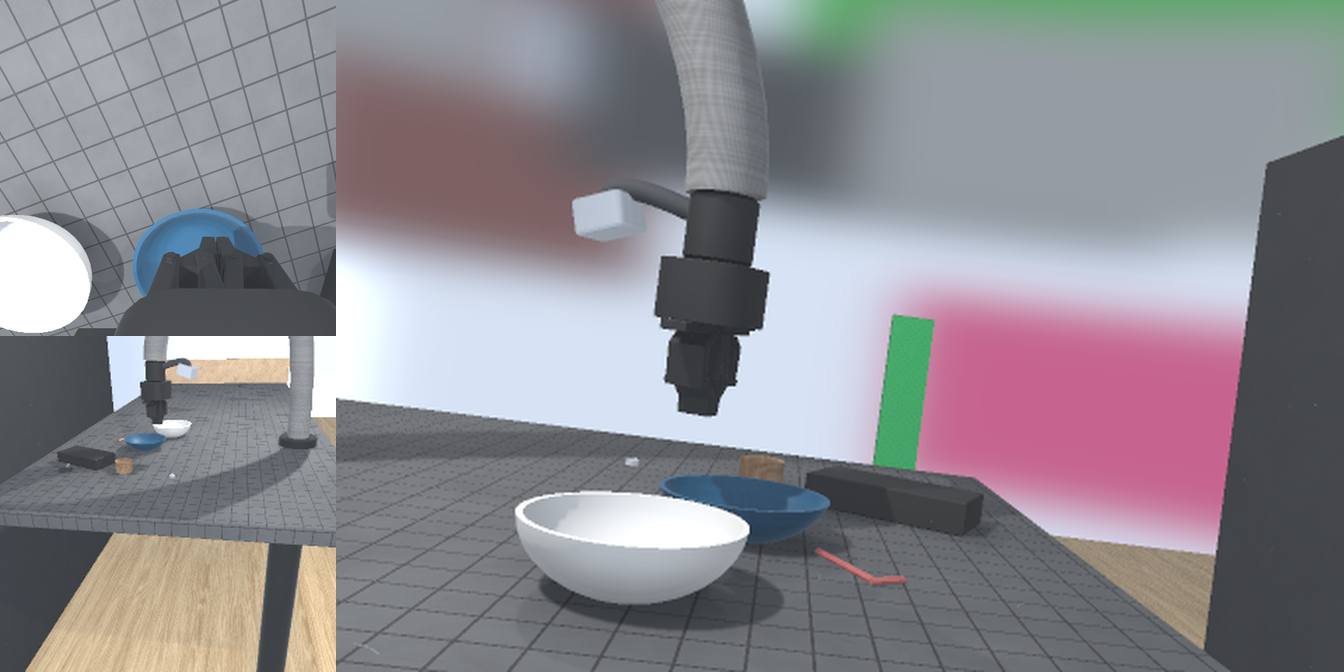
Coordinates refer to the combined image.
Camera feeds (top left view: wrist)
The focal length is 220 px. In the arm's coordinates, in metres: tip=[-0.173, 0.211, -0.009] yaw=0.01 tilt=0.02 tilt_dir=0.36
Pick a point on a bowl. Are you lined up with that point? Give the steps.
Bowl: pixel (20, 272)
Spot straight below the gripper: (208, 215)
Error right in the picture ≈ -0.166 m
Error up in the picture ≈ -0.062 m
Picture right, in the arm's axes = (cos(yaw), sin(yaw)) = (cos(0.01), sin(0.01)) = (1.000, 0.010)
Picture up, in the arm's axes = (-sin(yaw), cos(yaw)) = (-0.010, 1.000)
Move = error right · picture right + error up · picture up = -0.166 · (1.000, 0.010) + (-0.062) · (-0.010, 1.000) = (-0.165, -0.064) m
Target = tip + move = (-0.173, 0.211) + (-0.165, -0.064) = (-0.338, 0.147) m
Length of the move = √((-0.165)² + (-0.064)²) = 0.177 m
Lined up (within 0.02 m)? 0.177 ≥ 0.02, so no
